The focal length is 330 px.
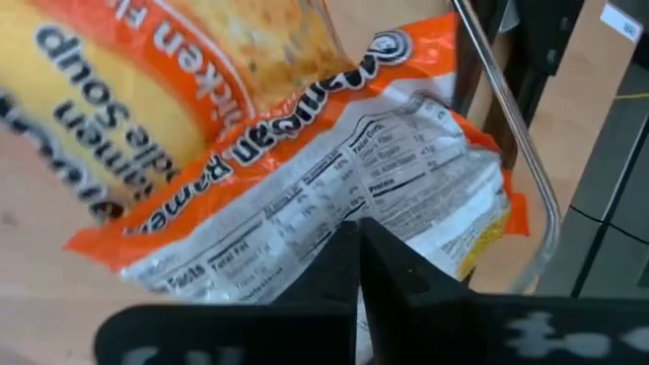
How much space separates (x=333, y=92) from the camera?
0.348 feet

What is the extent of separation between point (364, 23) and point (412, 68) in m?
0.090

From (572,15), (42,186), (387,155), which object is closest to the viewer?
(387,155)

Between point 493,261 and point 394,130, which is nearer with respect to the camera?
point 394,130

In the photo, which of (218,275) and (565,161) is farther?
(565,161)

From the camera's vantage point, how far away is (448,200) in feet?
0.386

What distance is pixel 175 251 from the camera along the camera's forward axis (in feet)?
0.305

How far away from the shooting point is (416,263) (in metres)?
0.073

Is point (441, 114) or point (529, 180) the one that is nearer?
point (441, 114)

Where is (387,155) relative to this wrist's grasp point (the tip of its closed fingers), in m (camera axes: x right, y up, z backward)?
(0.011, 0.028, -0.002)

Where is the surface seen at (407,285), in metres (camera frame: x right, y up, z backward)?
(0.016, -0.020, -0.064)

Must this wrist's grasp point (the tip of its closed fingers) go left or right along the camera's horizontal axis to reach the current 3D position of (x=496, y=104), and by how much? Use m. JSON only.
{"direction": "right", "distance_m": 0.110}

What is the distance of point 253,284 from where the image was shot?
0.100 meters

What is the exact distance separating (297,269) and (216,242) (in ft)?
0.088

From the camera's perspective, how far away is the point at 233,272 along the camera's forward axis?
9.8 centimetres

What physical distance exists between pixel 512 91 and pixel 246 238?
214mm

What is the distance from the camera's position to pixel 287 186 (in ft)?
0.334

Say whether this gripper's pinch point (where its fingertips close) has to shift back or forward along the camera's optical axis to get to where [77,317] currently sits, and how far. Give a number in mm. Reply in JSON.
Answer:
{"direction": "forward", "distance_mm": 64}

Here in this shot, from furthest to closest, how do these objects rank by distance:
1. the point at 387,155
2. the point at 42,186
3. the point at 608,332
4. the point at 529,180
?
the point at 529,180
the point at 42,186
the point at 387,155
the point at 608,332

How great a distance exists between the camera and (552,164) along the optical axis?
0.858 ft

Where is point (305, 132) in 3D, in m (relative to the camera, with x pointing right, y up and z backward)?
(-0.006, 0.016, -0.104)

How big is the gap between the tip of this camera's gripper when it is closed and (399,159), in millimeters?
31

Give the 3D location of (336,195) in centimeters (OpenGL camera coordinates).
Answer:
(0.4, -0.4, -10.7)

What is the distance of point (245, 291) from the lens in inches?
3.91

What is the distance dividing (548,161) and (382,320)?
0.251 m

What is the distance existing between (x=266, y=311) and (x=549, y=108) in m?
0.284

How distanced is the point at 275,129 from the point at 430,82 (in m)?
0.056
